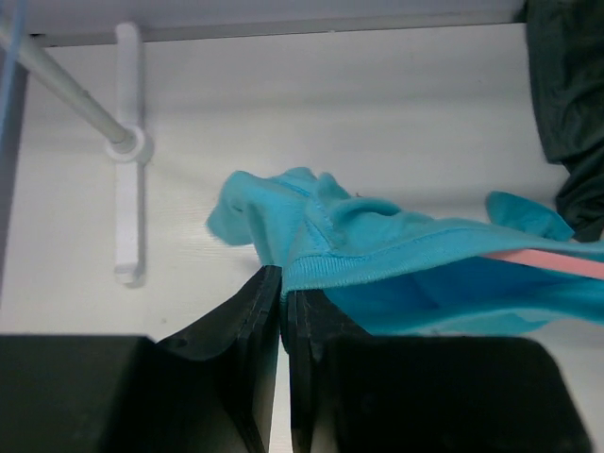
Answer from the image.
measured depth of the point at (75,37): 22.3 in
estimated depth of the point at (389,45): 21.0 in
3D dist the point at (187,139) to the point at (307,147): 6.7 in
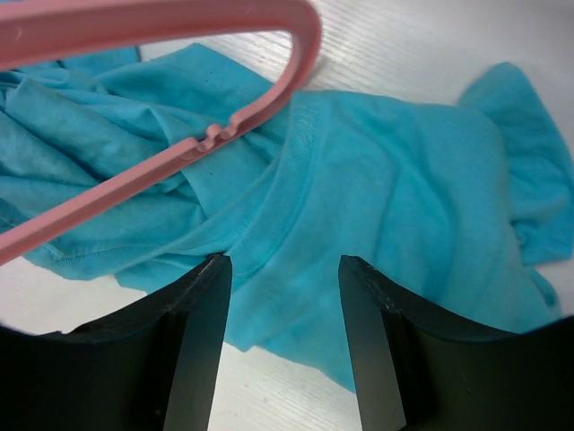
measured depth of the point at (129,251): 7.9 in
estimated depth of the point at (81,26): 4.0 in
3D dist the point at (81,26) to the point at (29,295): 9.8 in
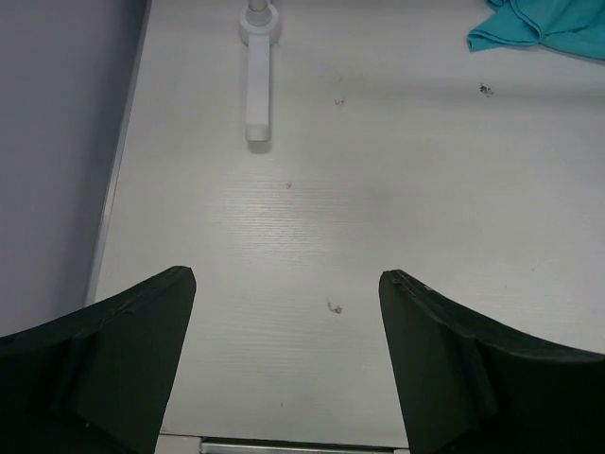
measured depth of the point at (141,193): 18.5 in
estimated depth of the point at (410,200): 17.8 in
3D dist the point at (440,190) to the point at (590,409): 17.1 in
